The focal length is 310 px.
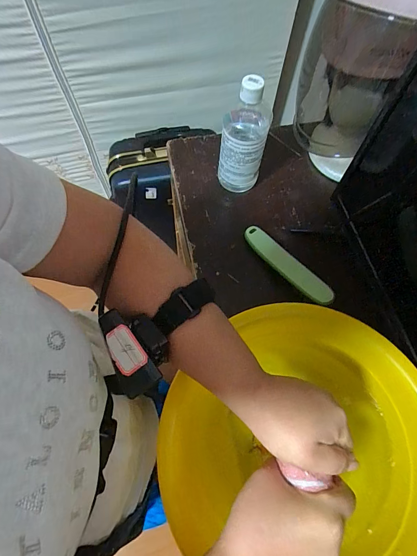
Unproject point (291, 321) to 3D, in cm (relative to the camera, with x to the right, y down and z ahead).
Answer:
(9.5, 5.0, 36.1)

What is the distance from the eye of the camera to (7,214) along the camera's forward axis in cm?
18.3

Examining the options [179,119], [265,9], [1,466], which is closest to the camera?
[1,466]

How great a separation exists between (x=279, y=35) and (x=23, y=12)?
600mm

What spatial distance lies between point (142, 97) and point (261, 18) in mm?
365

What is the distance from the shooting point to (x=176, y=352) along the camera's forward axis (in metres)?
0.263

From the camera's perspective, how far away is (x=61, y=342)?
195 millimetres

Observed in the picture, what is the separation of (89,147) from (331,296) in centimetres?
89.0

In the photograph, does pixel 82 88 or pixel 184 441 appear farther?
pixel 82 88

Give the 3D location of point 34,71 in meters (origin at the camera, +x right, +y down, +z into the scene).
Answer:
(-0.421, -0.500, 0.757)

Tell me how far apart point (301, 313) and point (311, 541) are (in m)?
0.202

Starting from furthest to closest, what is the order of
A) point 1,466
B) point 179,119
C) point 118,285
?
point 179,119
point 118,285
point 1,466

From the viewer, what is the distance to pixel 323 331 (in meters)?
0.366

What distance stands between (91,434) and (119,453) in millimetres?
100

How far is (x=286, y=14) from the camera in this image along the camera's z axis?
0.780 meters

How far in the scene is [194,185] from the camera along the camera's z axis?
1.790 feet

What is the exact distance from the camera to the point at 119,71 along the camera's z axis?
79.6cm

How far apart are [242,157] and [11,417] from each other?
0.424m

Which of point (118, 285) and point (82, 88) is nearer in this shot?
point (118, 285)

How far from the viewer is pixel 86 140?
3.142 ft

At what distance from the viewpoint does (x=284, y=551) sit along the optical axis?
0.704 feet

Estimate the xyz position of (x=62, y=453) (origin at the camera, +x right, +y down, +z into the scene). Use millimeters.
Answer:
(-88, 106, 189)

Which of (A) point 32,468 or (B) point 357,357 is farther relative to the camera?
(B) point 357,357
